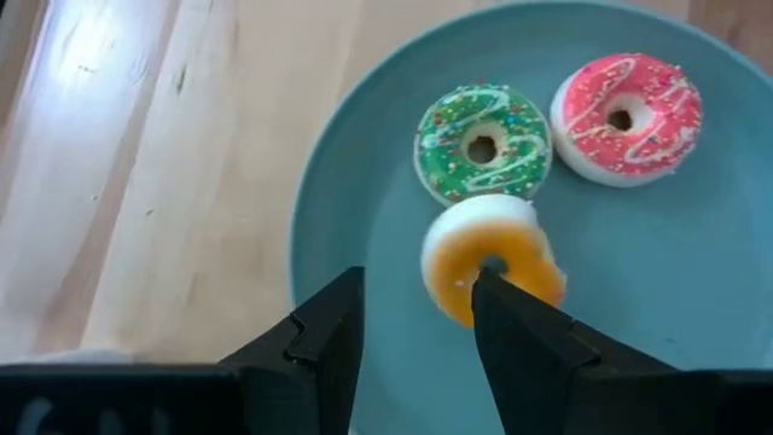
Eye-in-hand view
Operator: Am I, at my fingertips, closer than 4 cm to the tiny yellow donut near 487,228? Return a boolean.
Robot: True
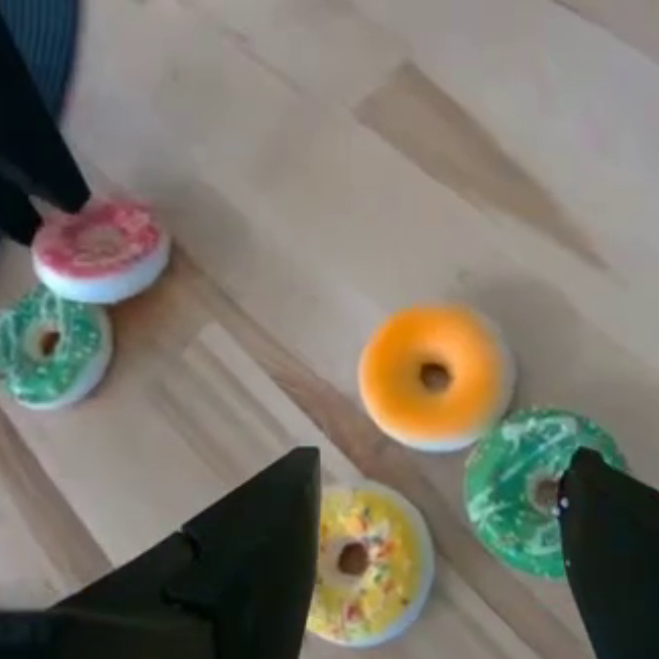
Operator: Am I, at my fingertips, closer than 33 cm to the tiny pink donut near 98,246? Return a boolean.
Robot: True
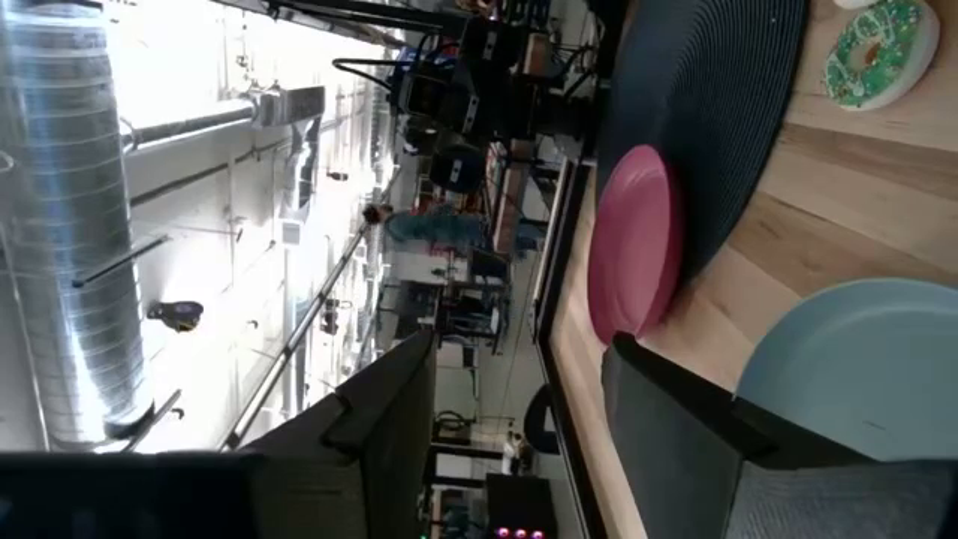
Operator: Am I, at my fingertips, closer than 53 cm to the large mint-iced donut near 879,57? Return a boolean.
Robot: True
